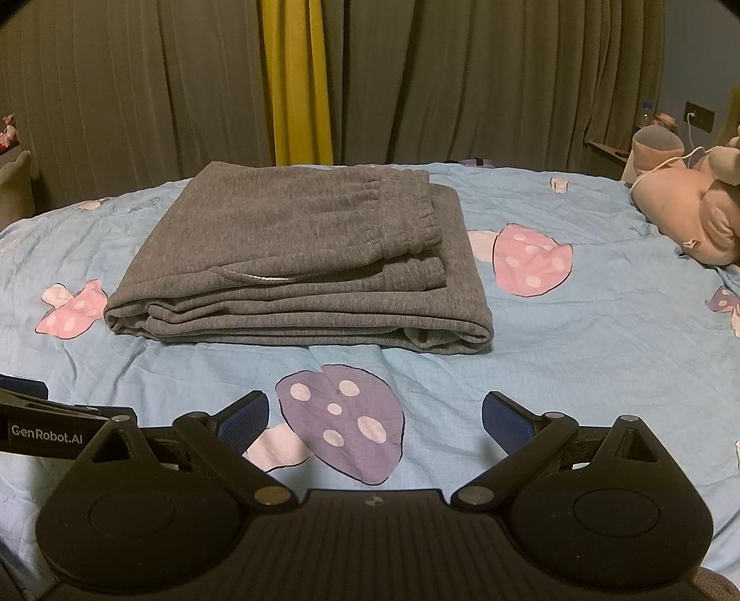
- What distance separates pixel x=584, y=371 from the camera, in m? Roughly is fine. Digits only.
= 0.23
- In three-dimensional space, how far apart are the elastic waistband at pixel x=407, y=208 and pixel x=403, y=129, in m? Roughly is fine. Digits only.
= 1.05
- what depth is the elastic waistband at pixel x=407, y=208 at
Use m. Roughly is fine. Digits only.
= 0.28
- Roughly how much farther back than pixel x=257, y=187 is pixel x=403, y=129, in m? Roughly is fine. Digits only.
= 0.78
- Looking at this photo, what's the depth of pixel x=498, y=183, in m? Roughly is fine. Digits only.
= 0.50
